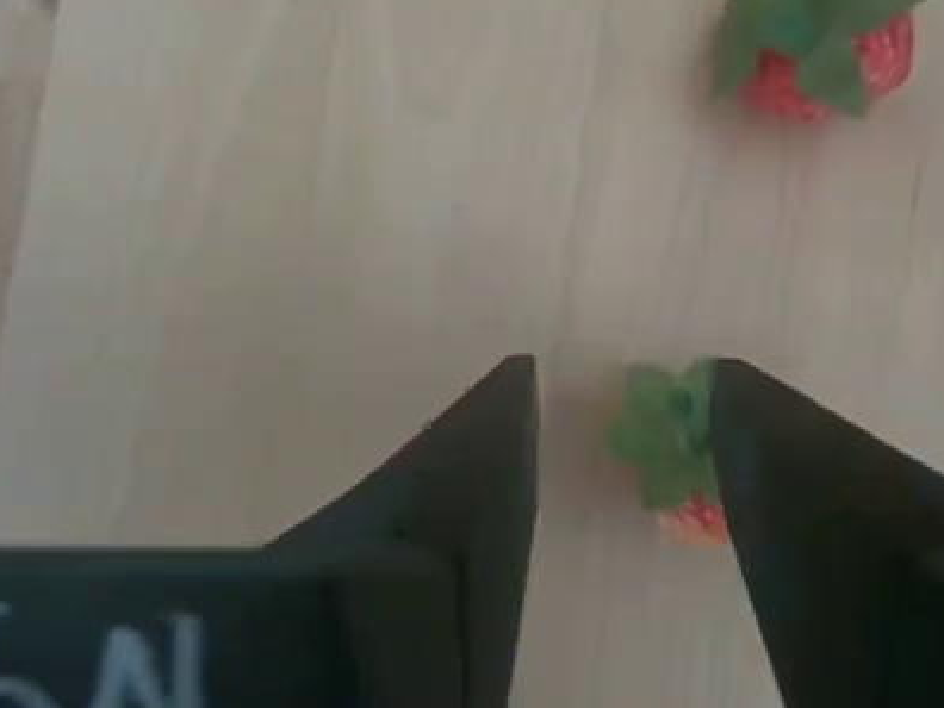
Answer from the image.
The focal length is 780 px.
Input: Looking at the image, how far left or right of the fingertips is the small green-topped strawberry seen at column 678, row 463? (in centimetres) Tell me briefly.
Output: Roughly 1.2 centimetres right for the small green-topped strawberry seen at column 678, row 463.
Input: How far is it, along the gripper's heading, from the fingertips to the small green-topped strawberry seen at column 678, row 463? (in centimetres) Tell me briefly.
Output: Roughly 1.5 centimetres ahead of the tips.
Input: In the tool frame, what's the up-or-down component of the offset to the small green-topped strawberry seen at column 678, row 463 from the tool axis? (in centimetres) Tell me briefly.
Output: Should be 1.9 centimetres down.
